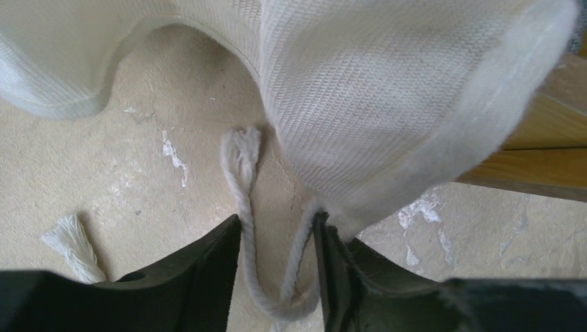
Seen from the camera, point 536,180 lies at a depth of 7.5cm.
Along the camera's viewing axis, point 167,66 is 15.0cm out.
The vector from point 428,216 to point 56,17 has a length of 16.4cm.
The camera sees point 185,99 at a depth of 15.1cm.
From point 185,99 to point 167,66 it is 2.0cm.
